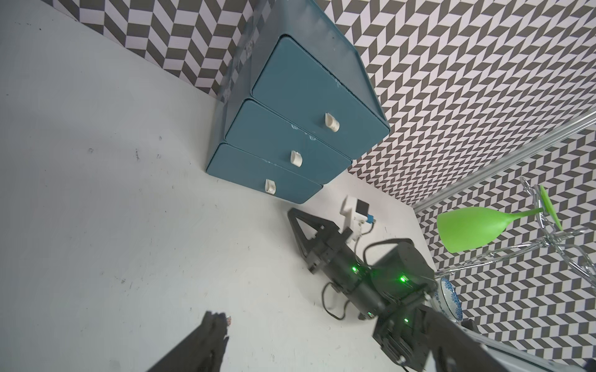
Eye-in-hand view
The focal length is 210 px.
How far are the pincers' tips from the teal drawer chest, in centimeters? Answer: 22.7
